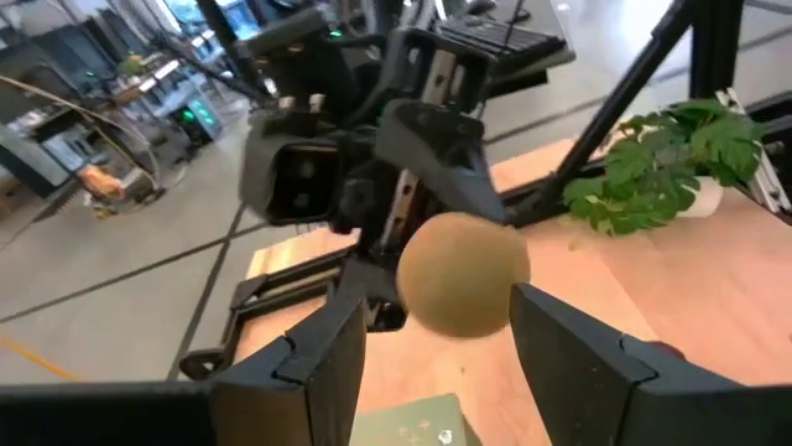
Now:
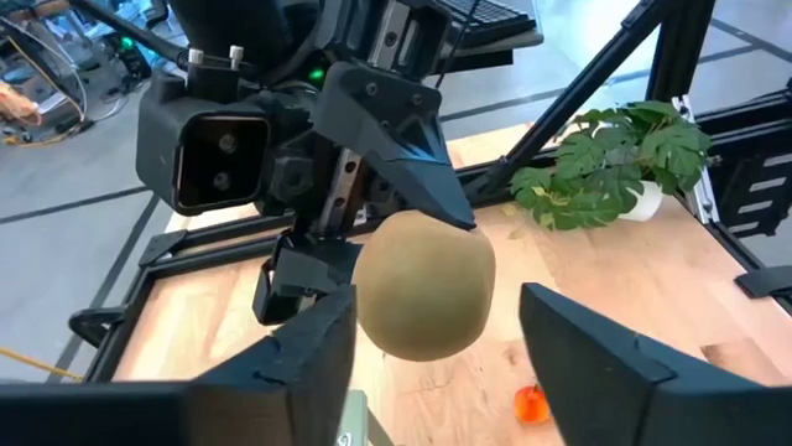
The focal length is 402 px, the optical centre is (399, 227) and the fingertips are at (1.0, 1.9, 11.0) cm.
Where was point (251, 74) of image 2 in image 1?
[329, 117]
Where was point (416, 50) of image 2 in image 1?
[462, 89]
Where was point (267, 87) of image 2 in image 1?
[342, 127]
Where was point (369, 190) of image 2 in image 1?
[424, 210]
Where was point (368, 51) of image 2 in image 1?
[421, 92]
